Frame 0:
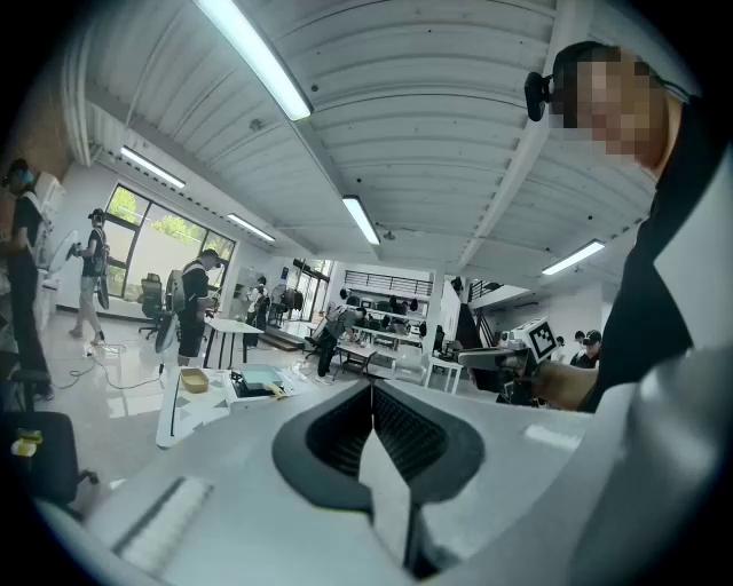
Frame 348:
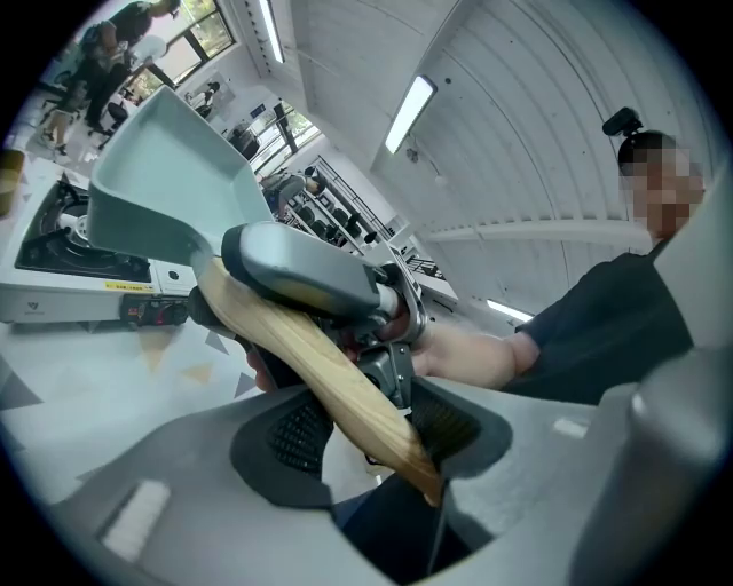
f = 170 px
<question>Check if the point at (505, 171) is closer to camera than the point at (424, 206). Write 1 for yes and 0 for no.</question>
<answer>1</answer>
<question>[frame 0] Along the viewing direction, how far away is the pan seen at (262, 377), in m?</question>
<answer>Around 0.69m.</answer>
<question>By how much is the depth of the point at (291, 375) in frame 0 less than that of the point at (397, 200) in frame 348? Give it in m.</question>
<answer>2.21m.</answer>
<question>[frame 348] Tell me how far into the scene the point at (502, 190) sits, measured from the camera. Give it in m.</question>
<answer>Around 1.45m.</answer>
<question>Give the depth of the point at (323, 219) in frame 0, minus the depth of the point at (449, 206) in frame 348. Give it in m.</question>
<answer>0.65m.</answer>
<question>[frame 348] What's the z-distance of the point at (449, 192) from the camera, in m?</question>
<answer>Around 2.02m.</answer>
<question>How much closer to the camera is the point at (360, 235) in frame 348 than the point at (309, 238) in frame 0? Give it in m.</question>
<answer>1.05m.</answer>
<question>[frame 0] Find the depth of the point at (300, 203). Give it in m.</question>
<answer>Around 2.61m.</answer>
